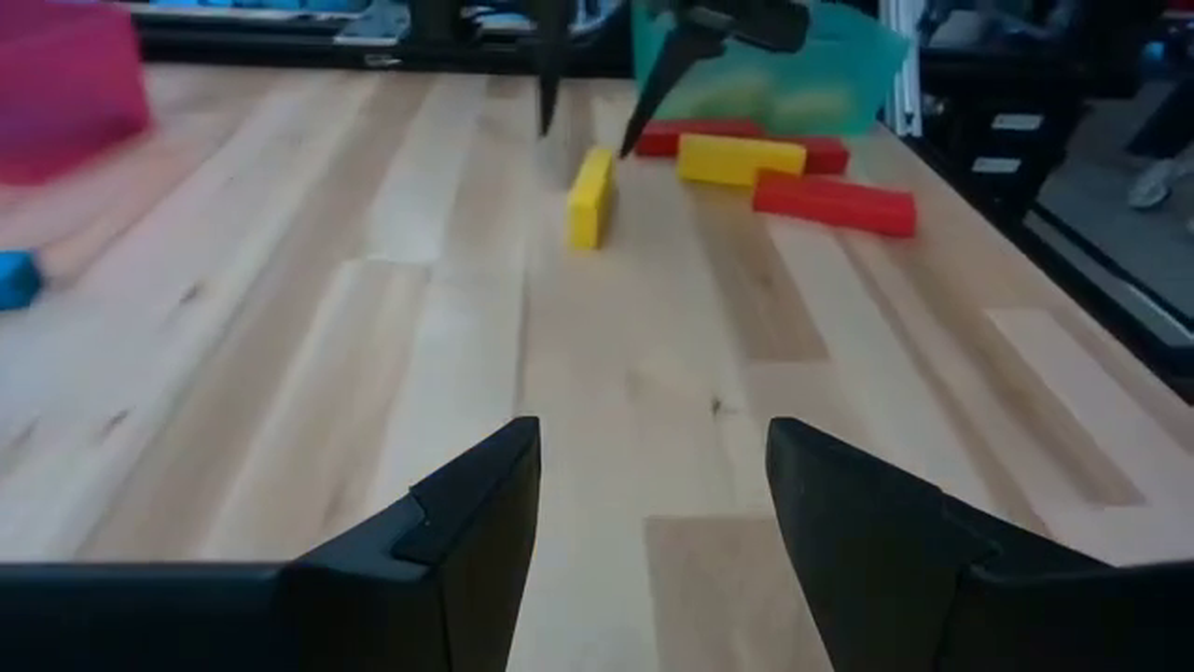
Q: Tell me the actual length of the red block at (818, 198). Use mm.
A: 87 millimetres
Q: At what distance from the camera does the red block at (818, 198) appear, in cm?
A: 34.1 centimetres
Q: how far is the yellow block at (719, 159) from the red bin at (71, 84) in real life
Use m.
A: 0.375 metres
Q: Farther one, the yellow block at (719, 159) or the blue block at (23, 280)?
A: The yellow block
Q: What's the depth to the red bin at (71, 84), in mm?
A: 338 millimetres
